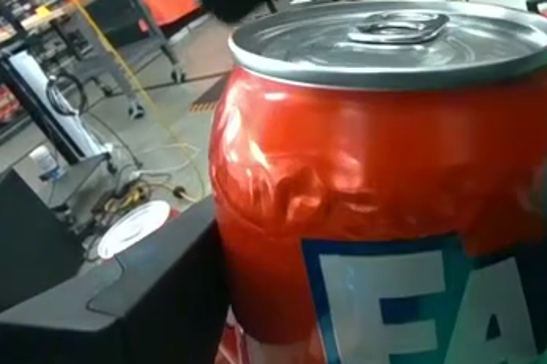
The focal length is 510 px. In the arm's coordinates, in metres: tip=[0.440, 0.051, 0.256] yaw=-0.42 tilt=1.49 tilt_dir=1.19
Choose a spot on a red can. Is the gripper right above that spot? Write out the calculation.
Red can: pixel (398, 106)
Spot straight below the gripper: (391, 214)
Offset right in the image ≈ 0.011 m
Offset up in the image ≈ -0.027 m (measured in the arm's xy plane; from this camera angle, the point appears above the landing spot)
Image right, in the arm's axes = (cos(yaw), sin(yaw)) = (cos(-0.42), sin(-0.42)) = (0.913, -0.408)
Image up, in the arm's axes = (-sin(yaw), cos(yaw)) = (0.408, 0.913)
Move = offset right × image right + offset up × image up = 0.011 × (0.913, -0.408) + (-0.027) × (0.408, 0.913) = (-0.001, -0.029) m
New position = tip + move = (0.440, 0.051) + (-0.001, -0.029) = (0.439, 0.022) m
Length of the move = √((-0.001)² + (-0.029)²) = 0.029 m
Lined up (within 0.02 m)? 0.029 ≥ 0.02, so no
